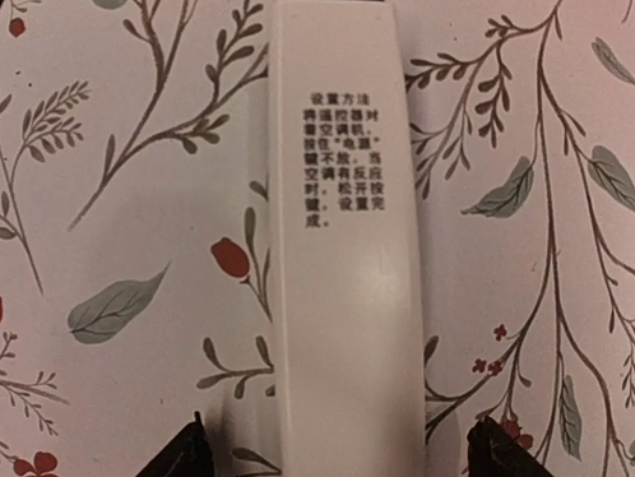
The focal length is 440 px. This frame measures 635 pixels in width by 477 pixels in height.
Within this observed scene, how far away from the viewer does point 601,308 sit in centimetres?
11.1

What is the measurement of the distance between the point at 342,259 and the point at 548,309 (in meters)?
0.068

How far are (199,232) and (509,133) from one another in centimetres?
8.9

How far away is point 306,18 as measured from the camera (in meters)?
0.086

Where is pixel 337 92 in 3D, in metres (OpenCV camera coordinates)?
(0.004, -0.029, 0.084)

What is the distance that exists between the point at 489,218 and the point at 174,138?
0.281 feet

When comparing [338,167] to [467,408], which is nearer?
[338,167]

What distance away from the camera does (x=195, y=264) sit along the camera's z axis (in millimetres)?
103

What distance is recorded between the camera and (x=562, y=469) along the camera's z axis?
0.344ft

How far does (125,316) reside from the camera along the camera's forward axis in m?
0.100

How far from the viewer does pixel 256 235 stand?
0.105m

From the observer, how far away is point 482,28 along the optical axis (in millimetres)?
117

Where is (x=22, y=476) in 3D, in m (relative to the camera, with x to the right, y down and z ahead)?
(-0.084, 0.068, 0.092)

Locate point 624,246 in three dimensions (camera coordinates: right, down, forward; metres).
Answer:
(0.096, 0.004, 0.114)

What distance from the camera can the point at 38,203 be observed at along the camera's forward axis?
101mm

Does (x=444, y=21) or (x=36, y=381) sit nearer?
(x=36, y=381)

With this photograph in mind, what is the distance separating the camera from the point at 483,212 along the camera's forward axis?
0.111 meters

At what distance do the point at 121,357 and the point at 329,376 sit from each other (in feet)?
0.179

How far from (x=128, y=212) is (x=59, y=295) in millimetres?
29

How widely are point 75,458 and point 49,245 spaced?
0.057 metres
